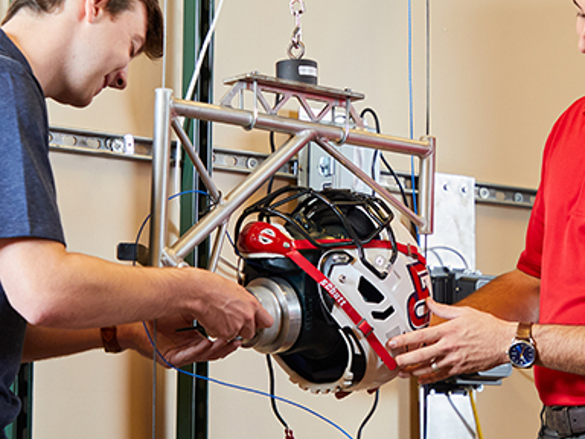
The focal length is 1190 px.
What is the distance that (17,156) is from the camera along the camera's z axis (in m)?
1.57

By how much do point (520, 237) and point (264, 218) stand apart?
166 centimetres

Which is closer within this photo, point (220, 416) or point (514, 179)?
point (220, 416)

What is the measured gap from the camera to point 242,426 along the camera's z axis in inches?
118

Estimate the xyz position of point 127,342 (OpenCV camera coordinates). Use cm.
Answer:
(-29, 22, 214)

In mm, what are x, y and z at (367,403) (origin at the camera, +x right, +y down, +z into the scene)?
(202, 489, 3209)

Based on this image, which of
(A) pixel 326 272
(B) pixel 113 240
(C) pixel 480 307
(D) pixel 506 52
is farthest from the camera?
(D) pixel 506 52

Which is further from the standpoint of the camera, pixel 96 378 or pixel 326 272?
pixel 96 378

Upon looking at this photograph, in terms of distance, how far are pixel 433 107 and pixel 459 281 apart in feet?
1.71

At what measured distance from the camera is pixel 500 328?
6.71 feet

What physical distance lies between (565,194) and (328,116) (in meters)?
0.57

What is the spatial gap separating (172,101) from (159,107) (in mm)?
25

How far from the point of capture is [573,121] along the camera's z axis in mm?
2292

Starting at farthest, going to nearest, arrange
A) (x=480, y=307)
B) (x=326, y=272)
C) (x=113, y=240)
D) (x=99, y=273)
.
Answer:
(x=113, y=240)
(x=480, y=307)
(x=326, y=272)
(x=99, y=273)

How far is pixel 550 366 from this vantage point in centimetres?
201

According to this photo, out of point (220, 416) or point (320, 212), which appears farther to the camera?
point (220, 416)

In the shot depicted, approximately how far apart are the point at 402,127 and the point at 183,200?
0.77m

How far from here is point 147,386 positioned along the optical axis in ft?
9.35

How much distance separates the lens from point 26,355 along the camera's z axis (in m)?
2.06

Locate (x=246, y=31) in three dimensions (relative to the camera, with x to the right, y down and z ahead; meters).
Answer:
(-0.12, -0.48, 3.03)

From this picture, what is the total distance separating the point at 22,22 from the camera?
186 cm

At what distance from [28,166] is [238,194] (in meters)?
0.52

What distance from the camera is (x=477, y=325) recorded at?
2051 millimetres
